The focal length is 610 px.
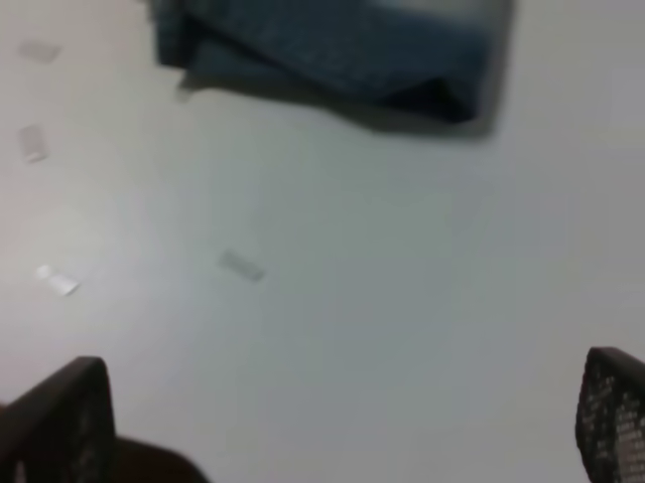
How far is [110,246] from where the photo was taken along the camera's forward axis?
0.413m

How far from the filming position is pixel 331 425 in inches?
14.51

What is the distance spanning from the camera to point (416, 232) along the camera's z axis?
1.377 ft

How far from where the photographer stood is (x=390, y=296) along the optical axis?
0.402 m

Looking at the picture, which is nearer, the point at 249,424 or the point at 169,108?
the point at 249,424

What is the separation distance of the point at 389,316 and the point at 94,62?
0.963 feet

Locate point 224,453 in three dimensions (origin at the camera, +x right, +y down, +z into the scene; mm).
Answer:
(-59, 123, 361)

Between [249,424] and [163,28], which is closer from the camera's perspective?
[249,424]

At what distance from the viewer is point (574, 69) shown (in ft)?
1.540

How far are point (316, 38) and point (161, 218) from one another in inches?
6.38

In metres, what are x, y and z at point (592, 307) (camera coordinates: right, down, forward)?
(0.172, 0.042, 0.399)

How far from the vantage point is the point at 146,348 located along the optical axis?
0.387 meters

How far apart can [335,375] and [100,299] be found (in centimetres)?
15.9

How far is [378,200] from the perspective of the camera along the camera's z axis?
429 millimetres

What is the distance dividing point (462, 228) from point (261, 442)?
0.191m

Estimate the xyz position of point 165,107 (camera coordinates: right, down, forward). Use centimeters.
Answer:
(-11.8, -10.1, 45.6)

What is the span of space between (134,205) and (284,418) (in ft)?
0.583

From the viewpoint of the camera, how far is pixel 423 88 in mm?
414

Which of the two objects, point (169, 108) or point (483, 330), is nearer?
point (483, 330)

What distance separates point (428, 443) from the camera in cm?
36.3

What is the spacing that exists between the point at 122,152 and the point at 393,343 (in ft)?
0.768
